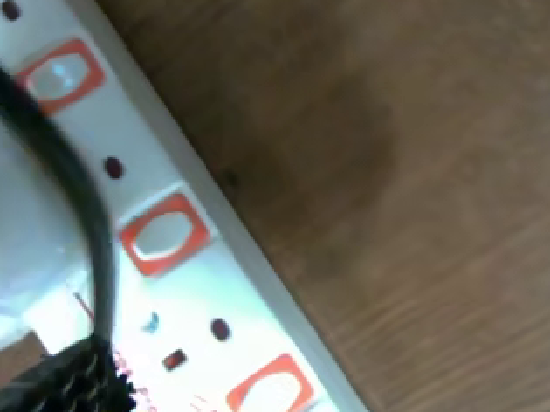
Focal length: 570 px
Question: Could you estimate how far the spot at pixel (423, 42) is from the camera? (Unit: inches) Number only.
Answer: 6.3

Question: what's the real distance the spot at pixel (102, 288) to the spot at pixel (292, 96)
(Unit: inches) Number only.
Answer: 3.1

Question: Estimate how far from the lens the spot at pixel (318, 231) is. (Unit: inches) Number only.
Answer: 7.0

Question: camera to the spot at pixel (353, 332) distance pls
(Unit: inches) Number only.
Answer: 7.1

